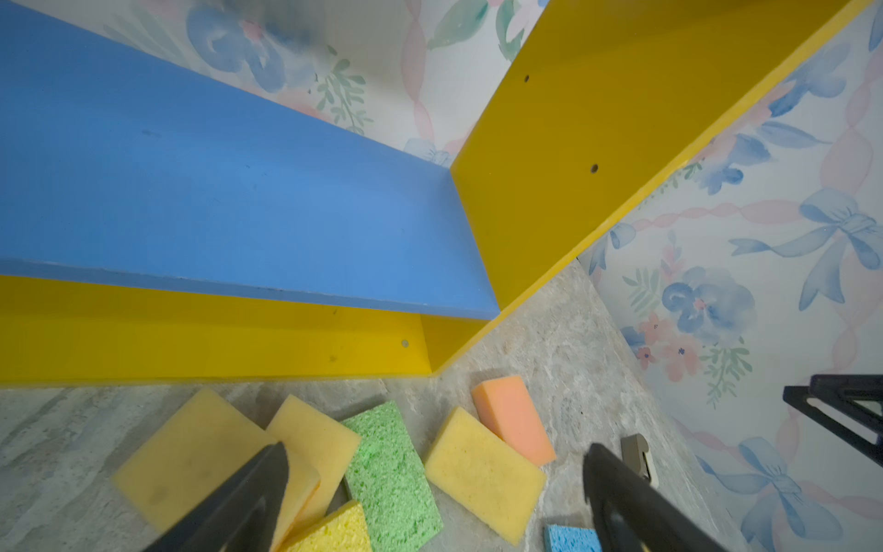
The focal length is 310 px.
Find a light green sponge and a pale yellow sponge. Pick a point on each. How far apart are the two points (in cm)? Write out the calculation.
Light green sponge: pixel (387, 484), depth ≈ 27.6 cm
Pale yellow sponge: pixel (476, 468), depth ≈ 31.2 cm
Offset in the image plane ≈ 8.4 cm
Depth offset = 31.2 - 27.6 = 3.6 cm
Total distance = √(offset in the image plane² + depth offset²) = √(8.4² + 3.6²) = 9.1 cm
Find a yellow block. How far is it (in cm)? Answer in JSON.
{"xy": [314, 438], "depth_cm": 25.1}
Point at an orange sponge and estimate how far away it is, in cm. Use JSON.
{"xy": [504, 405], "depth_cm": 37.7}
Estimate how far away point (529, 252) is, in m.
0.265
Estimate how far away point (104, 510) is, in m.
0.203
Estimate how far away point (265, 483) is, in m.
0.081
